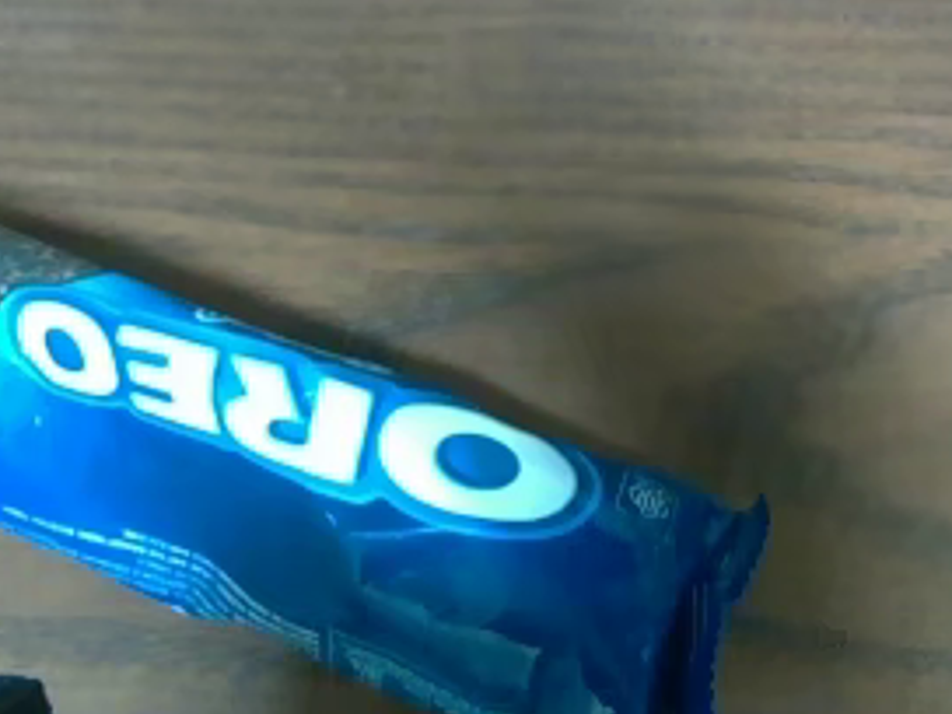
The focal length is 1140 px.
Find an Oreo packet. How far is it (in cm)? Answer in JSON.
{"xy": [505, 572], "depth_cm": 15.9}
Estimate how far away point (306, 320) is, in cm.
21.3
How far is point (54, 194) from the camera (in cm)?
22.3
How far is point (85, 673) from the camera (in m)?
0.19
